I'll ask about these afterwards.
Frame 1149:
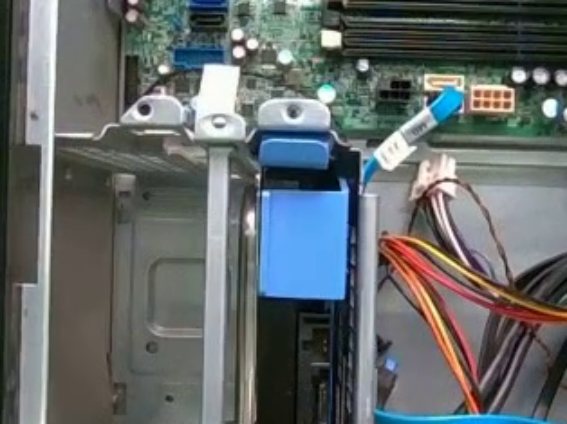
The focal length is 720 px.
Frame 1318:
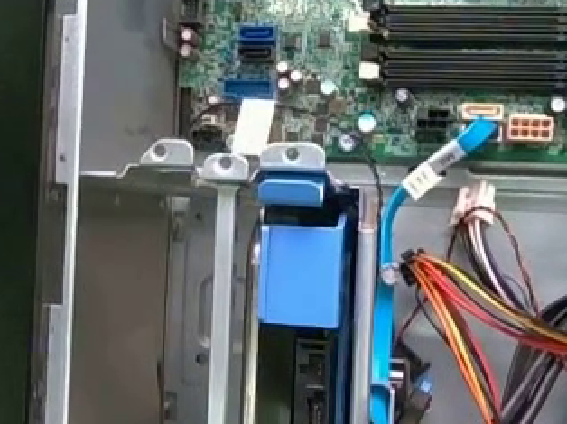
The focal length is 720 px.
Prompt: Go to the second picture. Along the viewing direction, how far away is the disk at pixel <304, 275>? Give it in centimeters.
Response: 18.8 cm.

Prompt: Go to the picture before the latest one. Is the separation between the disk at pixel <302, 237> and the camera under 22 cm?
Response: Yes.

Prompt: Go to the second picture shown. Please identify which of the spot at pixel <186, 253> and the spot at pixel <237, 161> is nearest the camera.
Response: The spot at pixel <237, 161>.

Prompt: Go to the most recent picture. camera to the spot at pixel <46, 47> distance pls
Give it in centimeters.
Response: 18.5 cm.

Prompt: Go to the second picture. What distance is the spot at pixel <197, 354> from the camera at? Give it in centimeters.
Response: 35.1 cm.

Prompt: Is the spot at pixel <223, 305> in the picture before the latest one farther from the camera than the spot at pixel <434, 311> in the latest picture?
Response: No.

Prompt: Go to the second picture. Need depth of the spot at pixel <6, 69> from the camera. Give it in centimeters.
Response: 18.5 cm.

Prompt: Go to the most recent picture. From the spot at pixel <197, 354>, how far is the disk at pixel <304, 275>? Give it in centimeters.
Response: 17.8 cm.

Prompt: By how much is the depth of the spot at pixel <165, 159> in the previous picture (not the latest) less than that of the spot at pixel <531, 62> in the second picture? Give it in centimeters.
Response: 6.0 cm.

